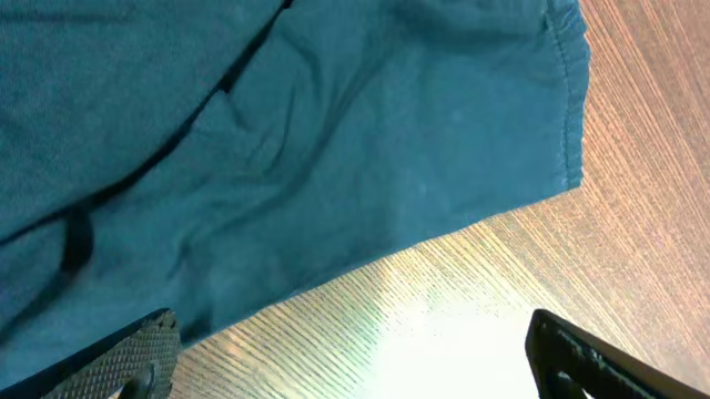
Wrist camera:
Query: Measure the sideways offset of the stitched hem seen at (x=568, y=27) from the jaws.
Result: 10.3 centimetres to the right
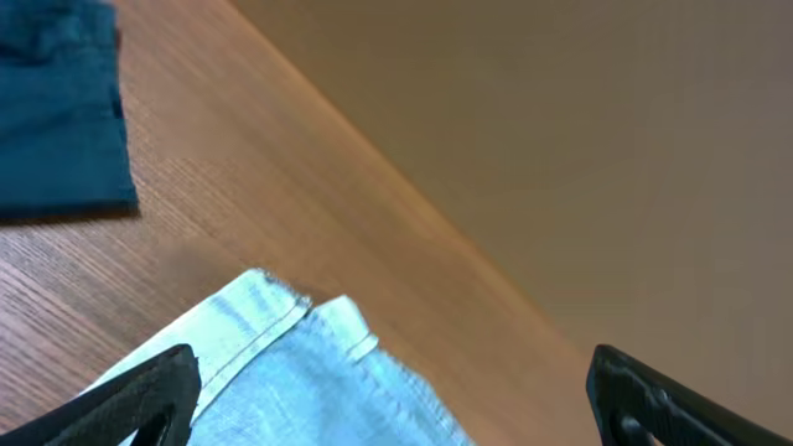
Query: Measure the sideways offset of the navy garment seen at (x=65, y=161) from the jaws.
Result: 15.5 centimetres to the left
